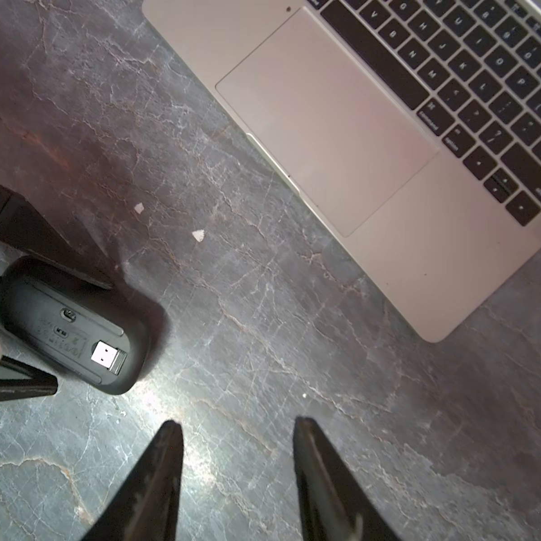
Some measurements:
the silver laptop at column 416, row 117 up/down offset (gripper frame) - 3 in up
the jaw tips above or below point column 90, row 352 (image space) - below
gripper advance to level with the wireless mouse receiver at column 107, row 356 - 3 in
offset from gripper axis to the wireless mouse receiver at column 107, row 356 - 3 in to the left / 2 in down
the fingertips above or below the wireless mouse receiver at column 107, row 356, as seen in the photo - below
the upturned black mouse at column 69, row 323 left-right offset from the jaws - 4 in to the left
